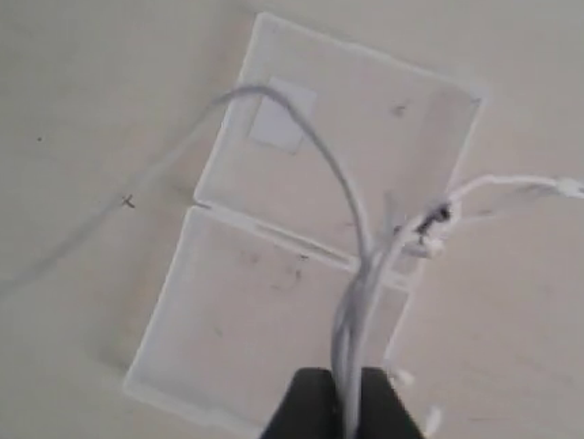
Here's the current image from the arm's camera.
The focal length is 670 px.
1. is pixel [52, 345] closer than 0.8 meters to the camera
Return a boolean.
True
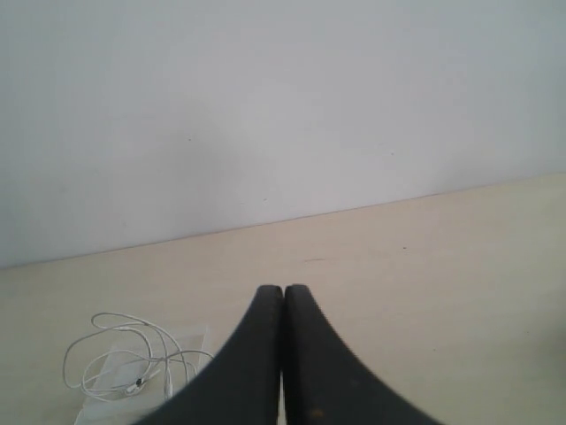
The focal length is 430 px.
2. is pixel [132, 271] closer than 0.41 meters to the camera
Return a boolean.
False
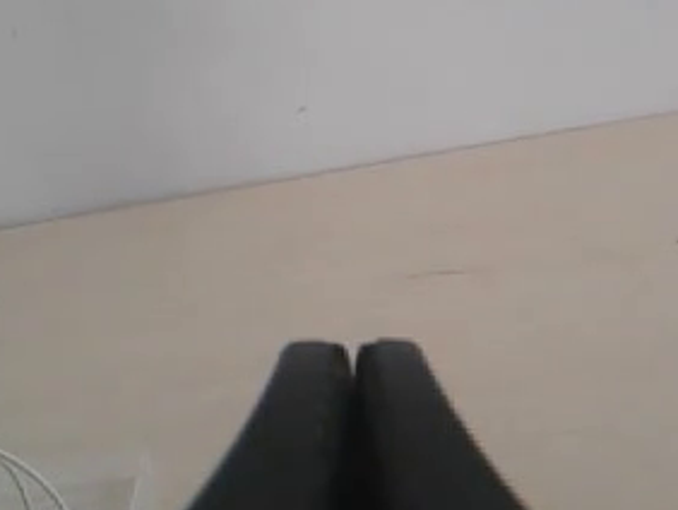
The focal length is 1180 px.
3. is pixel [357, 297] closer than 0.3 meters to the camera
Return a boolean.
False
